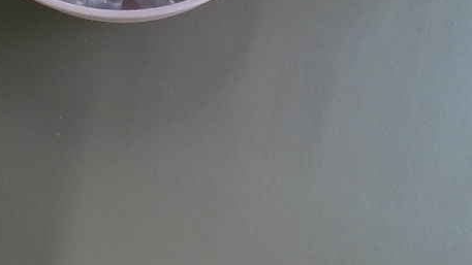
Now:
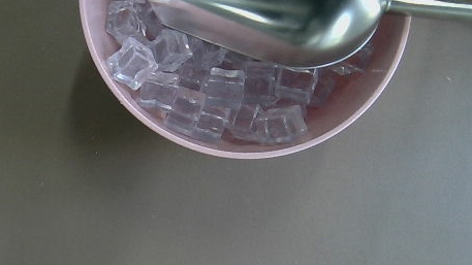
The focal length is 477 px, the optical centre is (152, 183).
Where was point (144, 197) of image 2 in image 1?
[48, 96]
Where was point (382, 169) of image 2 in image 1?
[324, 39]
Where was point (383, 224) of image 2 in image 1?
[328, 103]
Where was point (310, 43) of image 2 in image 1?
out of view
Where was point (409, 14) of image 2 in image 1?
out of view
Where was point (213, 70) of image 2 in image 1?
out of view
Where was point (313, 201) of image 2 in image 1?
[246, 83]
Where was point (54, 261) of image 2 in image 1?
out of view
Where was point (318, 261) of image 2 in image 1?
[256, 152]
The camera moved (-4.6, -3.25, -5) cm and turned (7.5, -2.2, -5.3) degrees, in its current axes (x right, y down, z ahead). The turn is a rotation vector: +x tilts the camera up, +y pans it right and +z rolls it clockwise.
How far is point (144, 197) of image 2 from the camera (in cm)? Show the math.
Same point in image 1: (48, 96)
Lens distortion: small
Without the rotation = (48, 96) rotated by (-7.5, 2.2, 5.3) degrees = (74, 152)
Parallax in x = 74 − 144 = -70 px
Pixels from centre = 74 − 152 = -78 px
Depth = (focal length × move right − pixels from centre × move ahead) / parallax = (477 × (-4.6) − (-78) × (-5)) / (-70) = (-2194.2 − 390) / (-70) = -2584.2 / (-70) = 36.9 cm
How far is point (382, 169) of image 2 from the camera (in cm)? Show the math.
Same point in image 1: (324, 39)
Lens distortion: small
Without the rotation = (324, 39) rotated by (-7.5, 2.2, 5.3) degrees = (349, 120)
Parallax in y = 120 − 169 = -49 px
Pixels from centre = 120 − 183 = -63 px
Depth = (focal length × move down − pixels from centre × move ahead) / parallax = (477 × (-3.25) − (-63) × (-5)) / (-49) = (-1550.25 − 315) / (-49) = -1865.25 / (-49) = 38.1 cm
